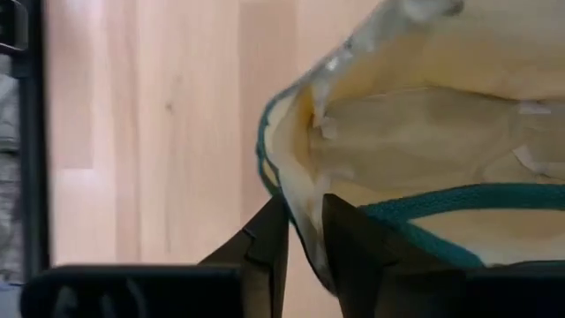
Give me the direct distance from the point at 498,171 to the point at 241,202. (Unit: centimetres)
18.7 cm.
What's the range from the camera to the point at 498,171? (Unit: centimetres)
19.0 cm.
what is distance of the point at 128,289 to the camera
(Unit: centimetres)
3.4 cm.
